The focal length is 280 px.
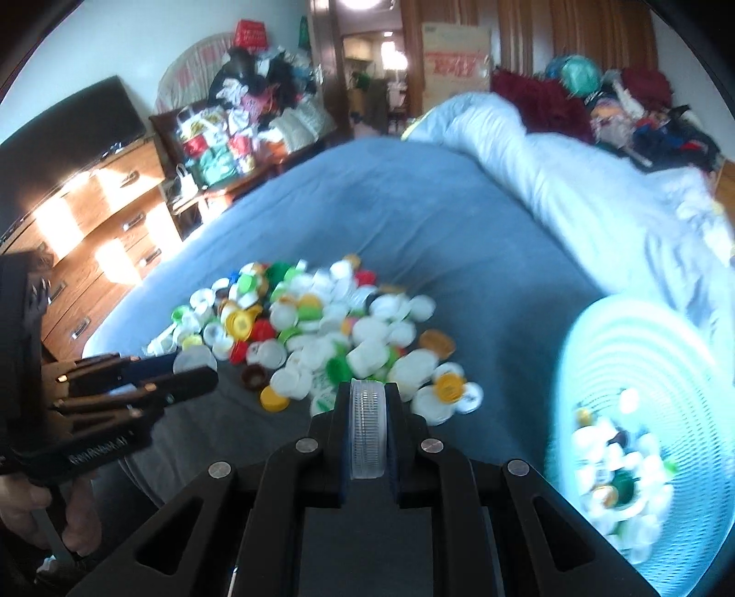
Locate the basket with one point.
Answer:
[643, 349]

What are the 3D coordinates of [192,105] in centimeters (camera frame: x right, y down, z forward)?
(-94.3, -118.7, 101.7)

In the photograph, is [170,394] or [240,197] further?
[240,197]

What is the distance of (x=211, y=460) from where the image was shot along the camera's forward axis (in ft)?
0.740

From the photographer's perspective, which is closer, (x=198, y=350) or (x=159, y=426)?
(x=198, y=350)

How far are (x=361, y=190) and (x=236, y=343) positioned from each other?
511 millimetres

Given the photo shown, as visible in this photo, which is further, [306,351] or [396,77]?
[396,77]

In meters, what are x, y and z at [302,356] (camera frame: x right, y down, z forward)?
(-0.061, 0.039, 0.285)

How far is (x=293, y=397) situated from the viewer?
265 mm

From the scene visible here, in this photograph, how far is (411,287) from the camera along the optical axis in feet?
1.293

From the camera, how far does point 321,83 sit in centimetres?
150.5

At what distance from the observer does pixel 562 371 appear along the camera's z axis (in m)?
0.168

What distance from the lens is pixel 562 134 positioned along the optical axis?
0.915 m

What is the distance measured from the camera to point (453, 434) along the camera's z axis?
0.240 meters

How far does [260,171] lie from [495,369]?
57.01 inches

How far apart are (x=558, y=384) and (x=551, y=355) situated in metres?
0.167

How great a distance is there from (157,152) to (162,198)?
8.48 inches

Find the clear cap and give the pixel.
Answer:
(366,425)

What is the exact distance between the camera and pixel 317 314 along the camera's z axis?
32.3 cm
